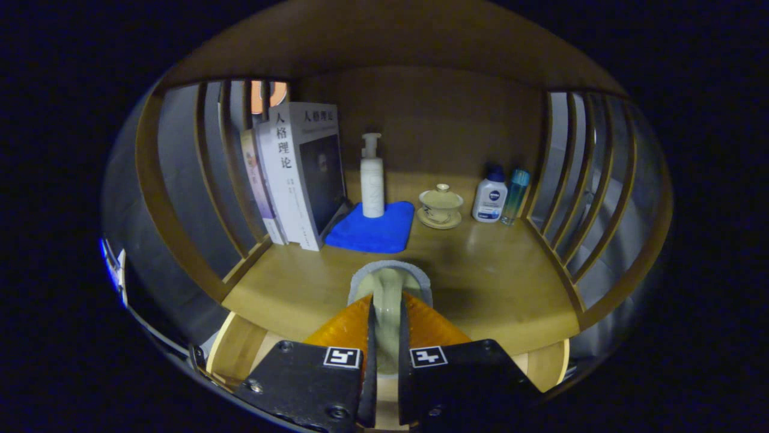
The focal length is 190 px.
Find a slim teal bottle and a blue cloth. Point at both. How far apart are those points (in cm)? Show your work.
Slim teal bottle: at (519, 182), depth ~ 30.4 cm
Blue cloth: at (369, 235), depth ~ 30.7 cm
Gap in the image plane ~ 30.1 cm
Depth gap = 30.7 - 30.4 = 0.3 cm
Straight-line distance = sqrt(gap in the image plane**2 + depth gap**2) = sqrt(30.1**2 + 0.3**2) = 30.1 cm
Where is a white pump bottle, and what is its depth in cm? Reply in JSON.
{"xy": [372, 170], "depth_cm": 34.3}
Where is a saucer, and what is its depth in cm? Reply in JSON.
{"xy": [455, 220], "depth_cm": 34.9}
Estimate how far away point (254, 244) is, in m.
0.281
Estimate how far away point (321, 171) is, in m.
0.303
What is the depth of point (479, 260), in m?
0.272
